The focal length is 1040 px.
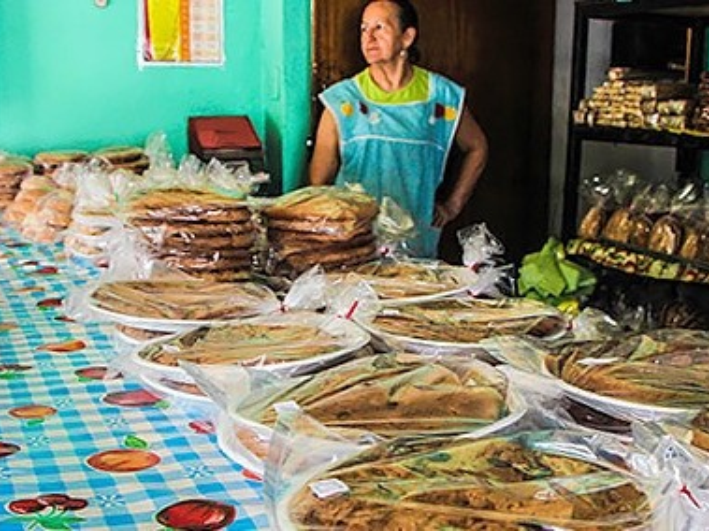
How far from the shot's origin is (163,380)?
136 centimetres

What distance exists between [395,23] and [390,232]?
1181 mm

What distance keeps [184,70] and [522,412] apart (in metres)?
2.76

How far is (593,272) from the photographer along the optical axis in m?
3.09

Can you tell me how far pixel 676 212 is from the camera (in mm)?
2753

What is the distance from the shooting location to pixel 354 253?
2.09 meters

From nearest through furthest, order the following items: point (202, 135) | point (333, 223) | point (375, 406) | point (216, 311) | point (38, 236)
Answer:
point (375, 406), point (216, 311), point (333, 223), point (38, 236), point (202, 135)

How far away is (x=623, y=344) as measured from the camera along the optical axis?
1.32 meters

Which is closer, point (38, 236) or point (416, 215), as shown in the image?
point (38, 236)

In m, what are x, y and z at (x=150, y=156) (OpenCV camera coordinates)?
(-0.65, -0.35, 3.29)

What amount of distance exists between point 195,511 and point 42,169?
2.44 meters

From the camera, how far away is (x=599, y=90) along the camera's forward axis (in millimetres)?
2867

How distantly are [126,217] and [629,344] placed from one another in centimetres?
108

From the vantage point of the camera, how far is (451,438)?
102 centimetres

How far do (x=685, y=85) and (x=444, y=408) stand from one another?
1872 mm

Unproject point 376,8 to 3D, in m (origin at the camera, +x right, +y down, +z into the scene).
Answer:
(0.07, -0.79, 3.22)

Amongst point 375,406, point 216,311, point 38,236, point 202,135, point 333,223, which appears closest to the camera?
point 375,406

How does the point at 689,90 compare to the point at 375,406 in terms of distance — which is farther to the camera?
the point at 689,90

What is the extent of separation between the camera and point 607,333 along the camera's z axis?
1476 millimetres

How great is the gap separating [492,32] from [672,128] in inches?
46.9

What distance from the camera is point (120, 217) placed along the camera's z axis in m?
2.08

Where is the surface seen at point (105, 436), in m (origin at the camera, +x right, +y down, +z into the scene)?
(-0.29, 0.20, 1.23)

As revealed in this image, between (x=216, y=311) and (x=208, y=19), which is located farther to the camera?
(x=208, y=19)
